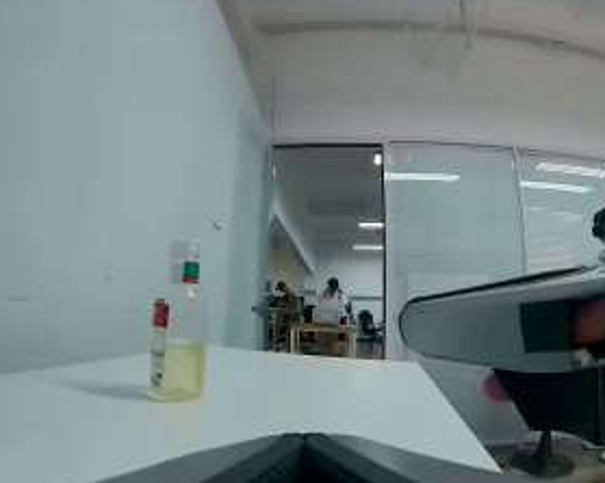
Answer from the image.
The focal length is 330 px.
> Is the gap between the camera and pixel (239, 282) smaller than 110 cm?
No
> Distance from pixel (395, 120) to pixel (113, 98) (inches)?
~83.7 in
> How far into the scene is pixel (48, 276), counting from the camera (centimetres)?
~57.5 cm
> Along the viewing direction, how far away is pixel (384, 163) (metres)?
~2.413 m
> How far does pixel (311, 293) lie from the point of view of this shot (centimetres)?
~303.1 cm
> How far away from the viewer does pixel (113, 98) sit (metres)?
~0.773 m
